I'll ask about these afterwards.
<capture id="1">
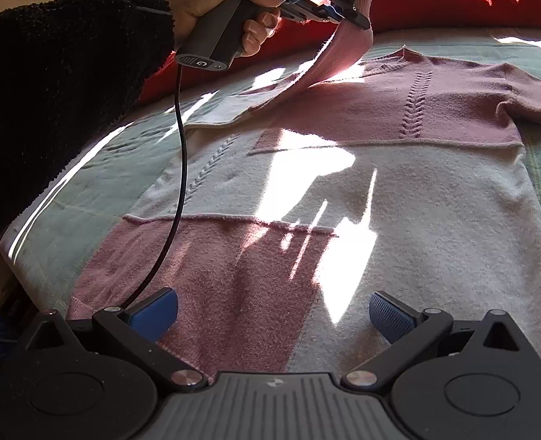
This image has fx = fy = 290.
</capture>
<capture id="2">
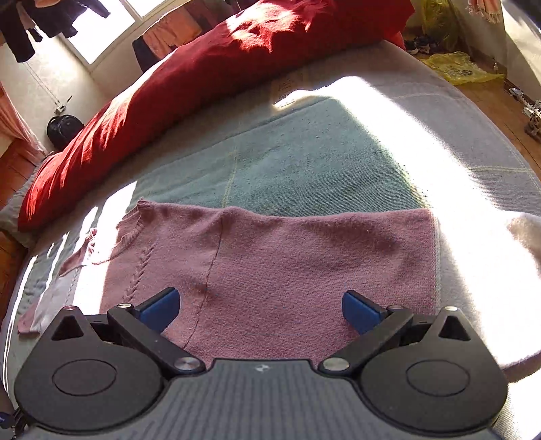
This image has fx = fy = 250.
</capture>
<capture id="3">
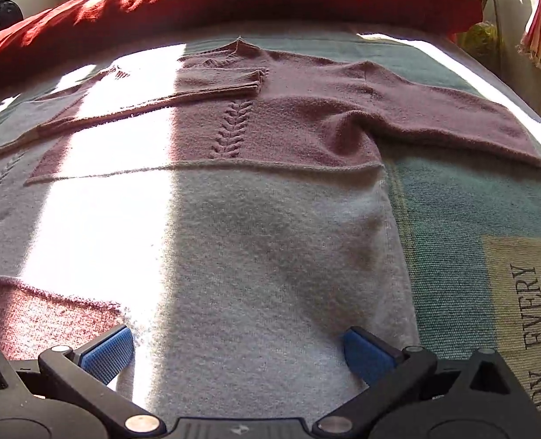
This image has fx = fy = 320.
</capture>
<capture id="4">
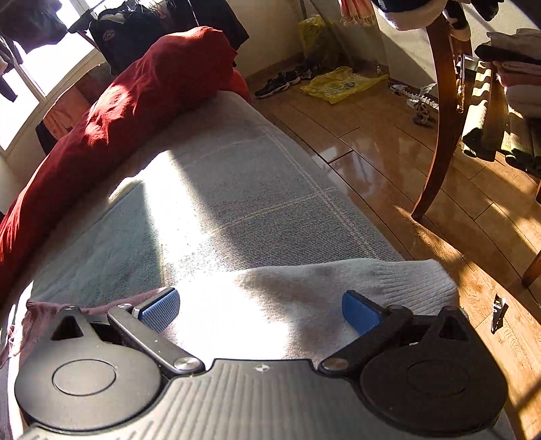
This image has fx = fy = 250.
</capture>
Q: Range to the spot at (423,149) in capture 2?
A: 7.6 inches
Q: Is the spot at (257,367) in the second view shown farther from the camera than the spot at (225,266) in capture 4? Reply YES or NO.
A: NO
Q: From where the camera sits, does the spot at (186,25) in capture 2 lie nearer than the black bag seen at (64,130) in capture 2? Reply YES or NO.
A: YES
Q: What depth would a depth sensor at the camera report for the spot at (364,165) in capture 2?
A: 8.5 inches
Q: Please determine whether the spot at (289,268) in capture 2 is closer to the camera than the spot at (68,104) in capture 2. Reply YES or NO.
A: YES
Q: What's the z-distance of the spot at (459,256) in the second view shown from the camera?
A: 5.1 inches
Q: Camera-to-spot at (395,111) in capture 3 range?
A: 10.6 inches
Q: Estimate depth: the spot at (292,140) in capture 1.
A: 12.4 inches
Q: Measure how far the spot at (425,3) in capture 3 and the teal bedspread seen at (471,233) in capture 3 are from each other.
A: 25.7 inches
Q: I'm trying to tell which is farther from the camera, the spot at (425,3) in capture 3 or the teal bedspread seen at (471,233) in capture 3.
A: the spot at (425,3) in capture 3
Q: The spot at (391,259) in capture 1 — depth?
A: 6.7 inches
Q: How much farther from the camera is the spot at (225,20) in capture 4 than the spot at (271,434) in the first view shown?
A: 43.8 inches
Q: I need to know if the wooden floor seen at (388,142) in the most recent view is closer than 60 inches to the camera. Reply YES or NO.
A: YES
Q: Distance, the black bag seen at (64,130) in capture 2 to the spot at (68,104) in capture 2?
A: 17.8 inches
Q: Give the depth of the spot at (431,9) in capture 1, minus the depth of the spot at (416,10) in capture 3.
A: -3.1 inches
